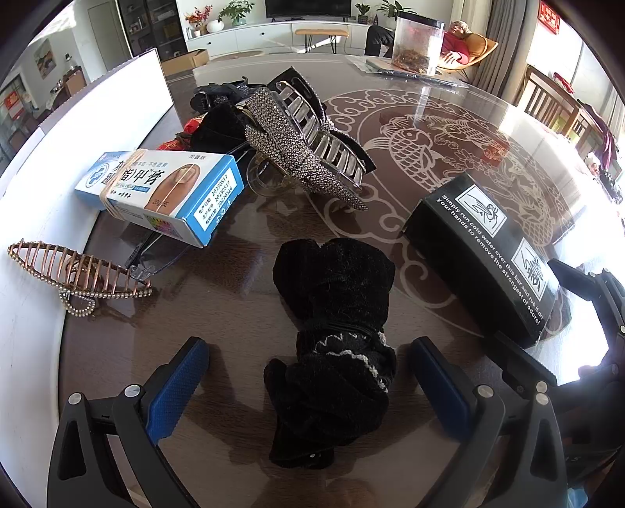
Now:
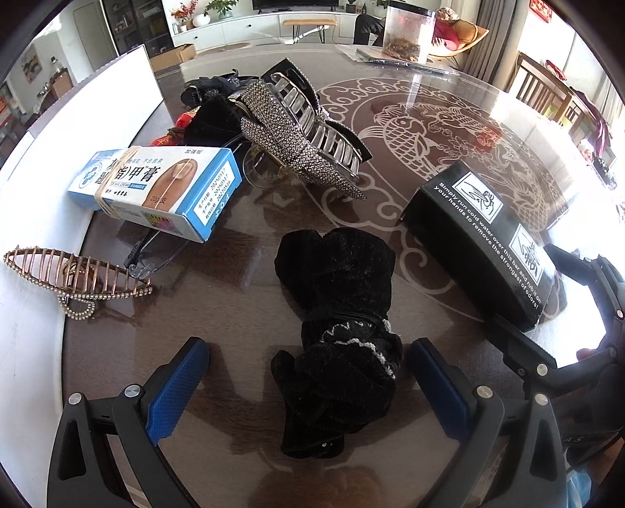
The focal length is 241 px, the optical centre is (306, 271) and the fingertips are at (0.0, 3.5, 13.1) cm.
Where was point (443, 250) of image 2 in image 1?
[444, 264]
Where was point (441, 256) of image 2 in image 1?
[443, 270]
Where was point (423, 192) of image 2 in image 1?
[425, 204]
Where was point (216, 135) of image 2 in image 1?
[221, 141]
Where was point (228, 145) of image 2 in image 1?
[232, 152]
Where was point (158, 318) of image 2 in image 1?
[157, 320]
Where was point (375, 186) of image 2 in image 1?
[379, 198]
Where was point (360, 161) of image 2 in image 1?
[364, 172]
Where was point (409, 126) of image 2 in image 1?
[415, 138]
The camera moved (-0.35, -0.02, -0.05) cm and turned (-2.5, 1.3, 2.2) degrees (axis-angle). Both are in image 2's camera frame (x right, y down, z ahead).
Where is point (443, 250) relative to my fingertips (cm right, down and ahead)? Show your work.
In image 1: (444, 264)
Lens distortion: too large to triangulate
Depth by eye ≈ 12.2 cm
Right of the camera ≈ 7.8 cm
Down from the camera ≈ -1.2 cm
Offset = (right, down, depth) - fingertips = (7.8, -1.2, 12.2) - (0.0, 3.5, 13.1) = (7.8, -4.7, -0.9) cm
Is that point where the fingertips would close? no
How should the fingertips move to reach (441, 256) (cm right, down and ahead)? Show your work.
In image 1: (443, 270)
Lens distortion: too large to triangulate
Depth by eye ≈ 12.6 cm
Right of the camera ≈ 8.0 cm
Down from the camera ≈ -0.9 cm
Offset = (right, down, depth) - fingertips = (8.0, -0.9, 12.6) - (0.0, 3.5, 13.1) = (8.0, -4.4, -0.5) cm
Is that point where the fingertips would close? no
